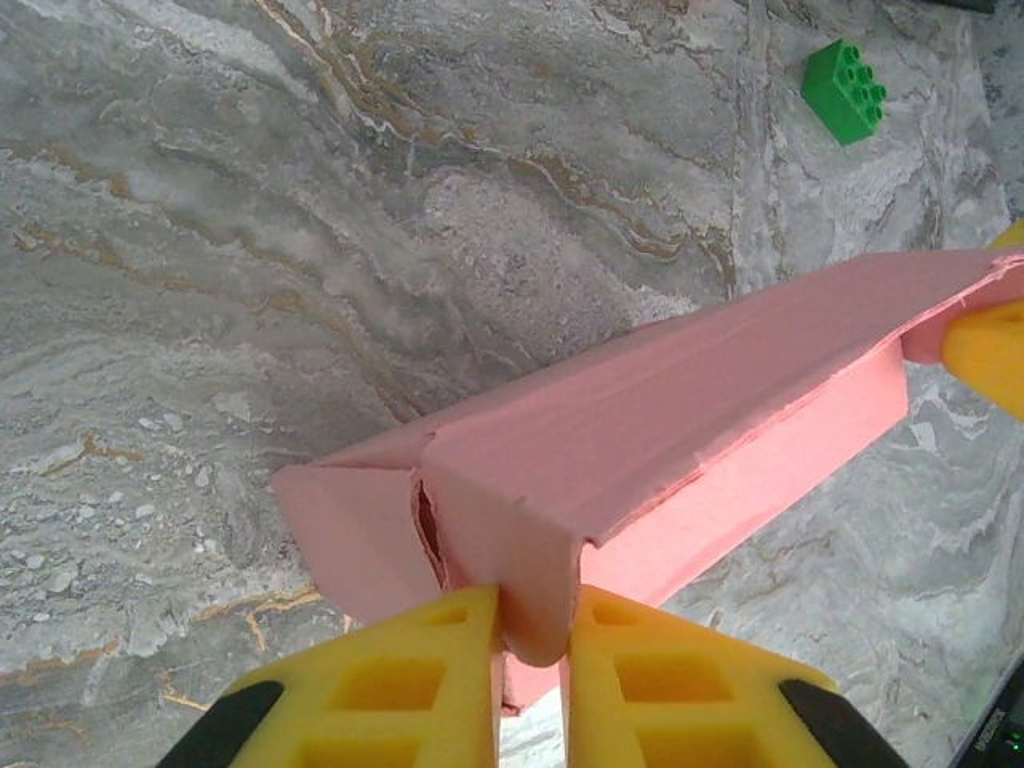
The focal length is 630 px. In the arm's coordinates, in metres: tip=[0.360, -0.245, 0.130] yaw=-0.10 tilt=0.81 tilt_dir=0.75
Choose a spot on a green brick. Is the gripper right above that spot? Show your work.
Green brick: pixel (840, 88)
Where the gripper would land: (377, 568)
Error right in the picture ~ 0.269 m
Error up in the picture ~ 0.229 m
Picture right, in the arm's axes = (cos(yaw), sin(yaw)) = (cos(-0.10), sin(-0.10)) = (0.995, -0.100)
Picture up, in the arm's axes = (-sin(yaw), cos(yaw)) = (0.100, 0.995)
Move = error right * picture right + error up * picture up = 0.269 * (0.995, -0.100) + 0.229 * (0.100, 0.995) = (0.291, 0.201) m
New position = tip + move = (0.360, -0.245) + (0.291, 0.201) = (0.651, -0.044) m
Length of the move = sqrt(0.291**2 + 0.201**2) = 0.354 m
Lined up (within 0.02 m)? 0.354 >= 0.02, so no
